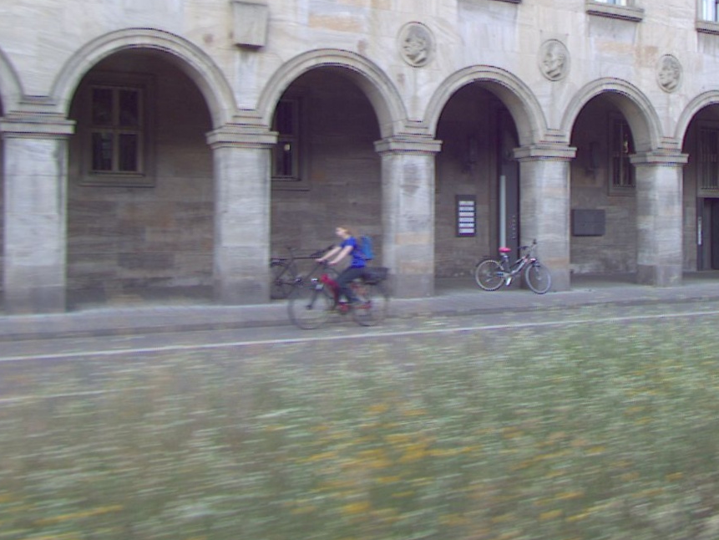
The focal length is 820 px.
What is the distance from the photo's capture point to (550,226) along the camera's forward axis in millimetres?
18805

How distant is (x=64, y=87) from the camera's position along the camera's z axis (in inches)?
558

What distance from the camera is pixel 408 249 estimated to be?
56.6 ft

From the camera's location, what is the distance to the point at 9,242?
1408 centimetres

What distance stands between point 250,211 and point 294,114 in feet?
16.0

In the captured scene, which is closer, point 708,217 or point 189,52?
point 189,52

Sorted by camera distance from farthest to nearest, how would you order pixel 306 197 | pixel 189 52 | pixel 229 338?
pixel 306 197, pixel 189 52, pixel 229 338

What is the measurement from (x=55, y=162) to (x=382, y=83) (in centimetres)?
643

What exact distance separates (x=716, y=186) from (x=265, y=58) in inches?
659

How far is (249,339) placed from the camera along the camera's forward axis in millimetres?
11540

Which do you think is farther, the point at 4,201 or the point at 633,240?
the point at 633,240

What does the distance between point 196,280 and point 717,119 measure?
17466 mm

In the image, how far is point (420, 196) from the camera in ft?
56.7

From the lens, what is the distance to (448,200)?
2151 cm

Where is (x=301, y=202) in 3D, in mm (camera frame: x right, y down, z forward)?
(-1355, -1573, 19894)

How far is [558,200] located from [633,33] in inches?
182

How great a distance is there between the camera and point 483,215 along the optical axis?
2204 centimetres

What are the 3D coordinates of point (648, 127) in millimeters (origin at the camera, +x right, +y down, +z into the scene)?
(7225, -3415, 19936)

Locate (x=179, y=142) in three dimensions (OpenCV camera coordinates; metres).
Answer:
(-4.02, -2.75, 18.57)

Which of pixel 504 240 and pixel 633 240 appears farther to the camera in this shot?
pixel 504 240

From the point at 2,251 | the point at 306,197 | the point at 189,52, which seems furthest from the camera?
the point at 306,197

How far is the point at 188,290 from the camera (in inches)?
661

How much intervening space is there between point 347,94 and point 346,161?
1.59 m
